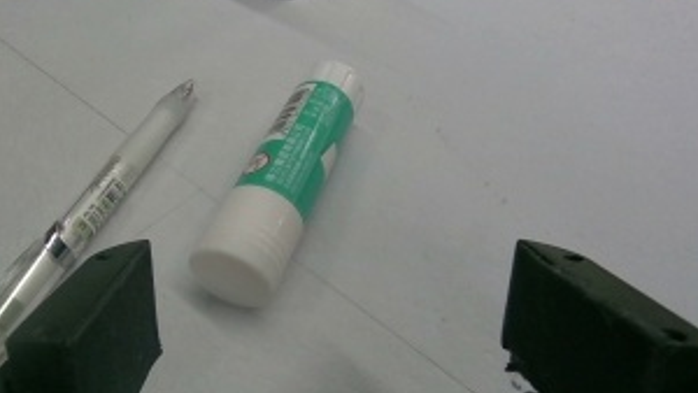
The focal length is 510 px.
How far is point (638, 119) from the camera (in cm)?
21.2
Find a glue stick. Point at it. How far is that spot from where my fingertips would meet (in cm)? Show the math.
Where the fingertips would meet: at (325, 273), depth ≈ 11.2 cm
Glue stick: at (240, 259), depth ≈ 13.4 cm
Forward = object depth − fingertip depth = 13.4 − 11.2 = 2.2 cm
Right of the fingertips ≈ -2.0 cm
Down from the fingertips ≈ -0.2 cm
Straight-line distance = √(forward² + right² + down²) = √(2.2² + (-2.0)² + (-0.2)²) = 3.0 cm
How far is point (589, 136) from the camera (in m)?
0.205
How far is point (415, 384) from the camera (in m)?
0.139
